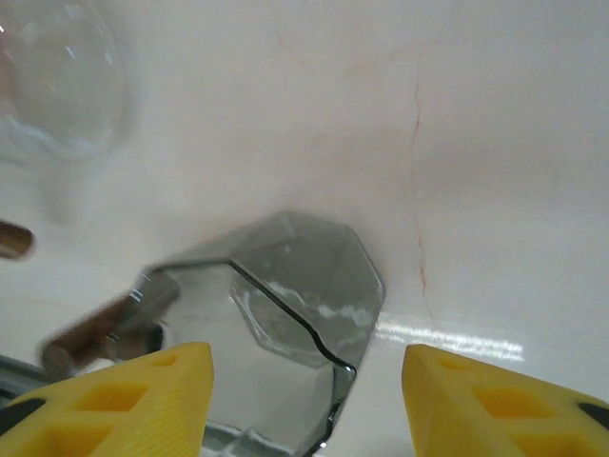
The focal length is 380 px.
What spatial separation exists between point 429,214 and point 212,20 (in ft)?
0.510

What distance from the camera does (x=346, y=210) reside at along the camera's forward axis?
0.195m

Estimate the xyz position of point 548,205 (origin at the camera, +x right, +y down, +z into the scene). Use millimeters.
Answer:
(109, -10, 165)

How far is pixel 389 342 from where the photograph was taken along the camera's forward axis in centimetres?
19.8

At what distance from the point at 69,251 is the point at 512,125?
0.932 feet

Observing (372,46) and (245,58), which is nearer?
(372,46)

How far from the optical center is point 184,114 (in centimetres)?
21.7

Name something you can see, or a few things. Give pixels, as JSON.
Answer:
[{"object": "faceted grey glass pitcher", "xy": [304, 286]}, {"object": "clear glass cup", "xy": [57, 86]}]

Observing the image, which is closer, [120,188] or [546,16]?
[546,16]

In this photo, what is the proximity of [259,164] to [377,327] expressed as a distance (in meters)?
0.109

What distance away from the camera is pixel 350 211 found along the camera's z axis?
7.64 inches

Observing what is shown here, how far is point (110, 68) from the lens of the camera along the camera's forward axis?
22.9 centimetres

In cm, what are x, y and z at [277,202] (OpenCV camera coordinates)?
(-1.4, -1.4, 20.6)

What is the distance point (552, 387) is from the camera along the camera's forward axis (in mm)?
69

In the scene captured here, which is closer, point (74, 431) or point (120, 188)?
point (74, 431)

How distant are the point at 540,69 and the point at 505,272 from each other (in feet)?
0.296

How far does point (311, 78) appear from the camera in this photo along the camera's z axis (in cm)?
19.0

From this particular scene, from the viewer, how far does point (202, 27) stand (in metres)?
0.205
